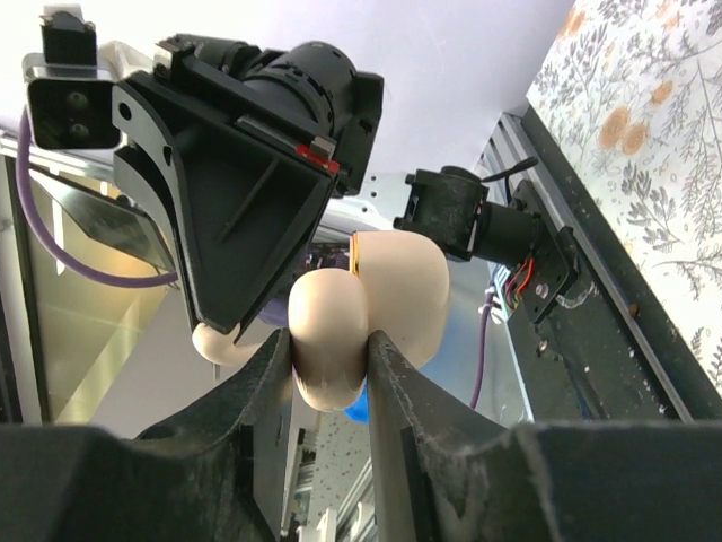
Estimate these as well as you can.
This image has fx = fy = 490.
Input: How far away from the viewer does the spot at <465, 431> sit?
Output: Approximately 7.3 centimetres
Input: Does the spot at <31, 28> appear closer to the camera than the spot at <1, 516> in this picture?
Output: No
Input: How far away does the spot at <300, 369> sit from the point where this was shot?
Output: Approximately 13.4 centimetres
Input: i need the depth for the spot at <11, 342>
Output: Approximately 326.8 centimetres
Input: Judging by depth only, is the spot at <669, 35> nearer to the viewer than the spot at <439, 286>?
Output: No
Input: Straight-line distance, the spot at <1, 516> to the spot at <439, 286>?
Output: Approximately 13.0 centimetres
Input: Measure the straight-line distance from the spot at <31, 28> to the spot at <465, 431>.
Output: Approximately 90.9 centimetres
